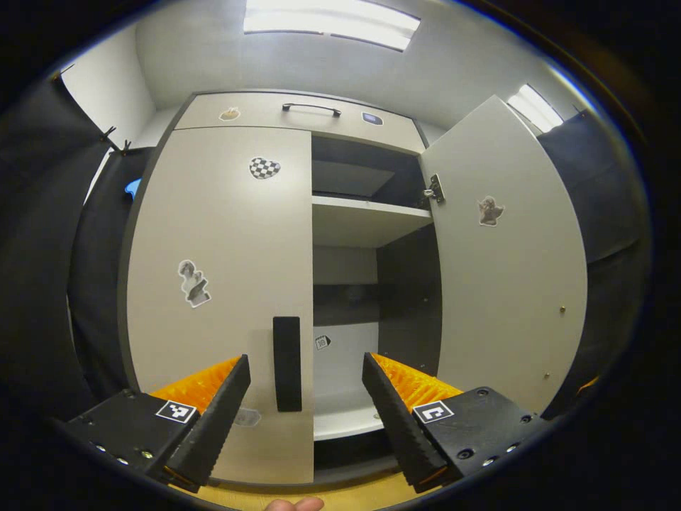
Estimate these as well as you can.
- Locate a bar handle and estimate the distance from the camera (meters).
= (x=311, y=106), 0.33 metres
- Find the dark vertical handle and give the pixel.
= (x=287, y=363)
